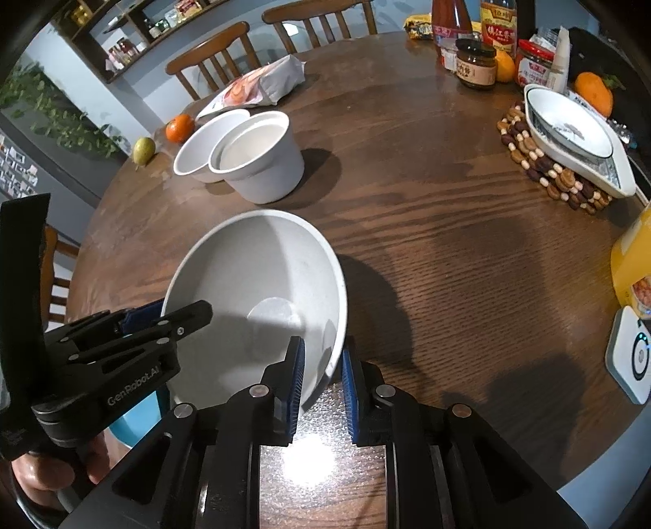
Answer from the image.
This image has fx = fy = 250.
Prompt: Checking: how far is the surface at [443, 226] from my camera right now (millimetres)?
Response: 180 millimetres

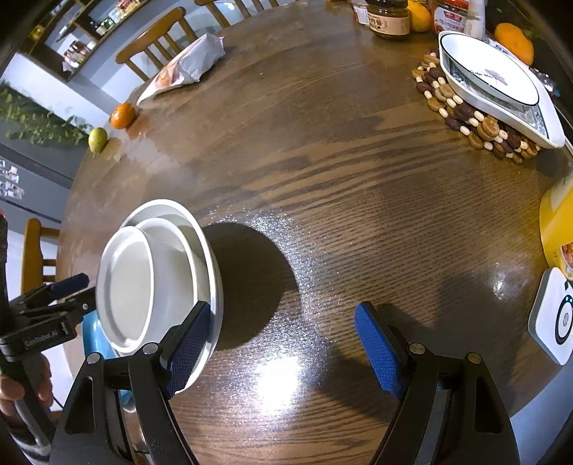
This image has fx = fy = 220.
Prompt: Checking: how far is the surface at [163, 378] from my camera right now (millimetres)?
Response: 60 millimetres

